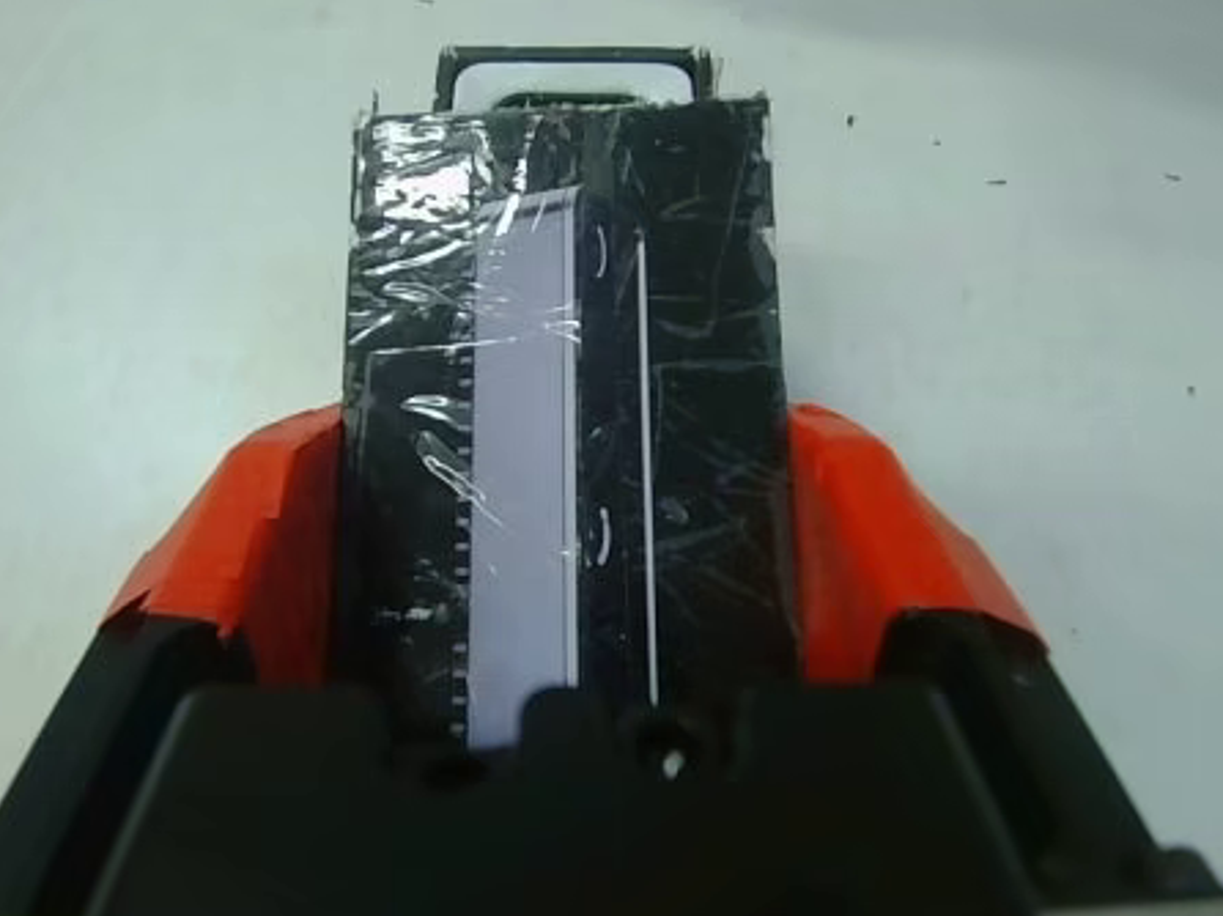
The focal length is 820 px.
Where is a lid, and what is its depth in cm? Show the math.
Position in the image: (558, 423)
Endpoints: (350, 434), (785, 415)
Apparent size = √((785 − 350)² + (434 − 415)²) = 435 px
True size ≈ 5.8 cm
Distance = focal length × true size ÷ apparent size = 820 × 5.8 ÷ 435 = 10.9 cm
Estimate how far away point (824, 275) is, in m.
0.161
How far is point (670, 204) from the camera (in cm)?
11.6
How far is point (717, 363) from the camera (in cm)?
11.1
